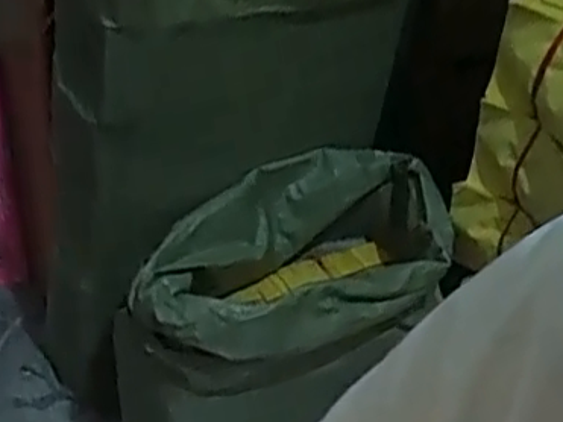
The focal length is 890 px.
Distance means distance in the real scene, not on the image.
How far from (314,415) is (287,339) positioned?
201 mm

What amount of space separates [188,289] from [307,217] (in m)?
0.351

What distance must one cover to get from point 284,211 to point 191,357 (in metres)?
0.398

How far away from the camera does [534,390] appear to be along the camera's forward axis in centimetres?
21.7

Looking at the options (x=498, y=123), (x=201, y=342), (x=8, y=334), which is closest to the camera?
(x=201, y=342)

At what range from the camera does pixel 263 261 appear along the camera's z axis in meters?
1.534

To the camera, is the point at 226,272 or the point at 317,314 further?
the point at 226,272

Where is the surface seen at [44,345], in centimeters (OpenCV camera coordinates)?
(-49.7, 28.2, 185.4)

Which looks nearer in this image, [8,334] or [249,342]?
[249,342]

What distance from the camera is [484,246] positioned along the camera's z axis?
1.458m

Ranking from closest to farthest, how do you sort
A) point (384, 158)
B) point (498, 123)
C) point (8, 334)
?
point (498, 123) → point (384, 158) → point (8, 334)

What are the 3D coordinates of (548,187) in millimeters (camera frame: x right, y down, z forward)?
(423, -37, 1408)

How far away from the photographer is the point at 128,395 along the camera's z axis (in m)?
1.406

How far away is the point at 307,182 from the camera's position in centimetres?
156.8

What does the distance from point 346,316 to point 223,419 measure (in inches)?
9.39

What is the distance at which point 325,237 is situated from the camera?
161.6 centimetres

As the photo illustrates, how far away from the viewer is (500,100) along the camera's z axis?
135.0 centimetres

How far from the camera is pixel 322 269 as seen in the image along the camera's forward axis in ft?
5.399

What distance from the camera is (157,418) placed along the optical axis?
4.791ft

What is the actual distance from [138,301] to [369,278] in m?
0.347

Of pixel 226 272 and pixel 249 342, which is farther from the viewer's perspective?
pixel 226 272

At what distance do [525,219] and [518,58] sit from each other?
0.272 meters

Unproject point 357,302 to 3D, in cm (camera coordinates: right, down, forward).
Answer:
(11.1, 13.5, 130.2)
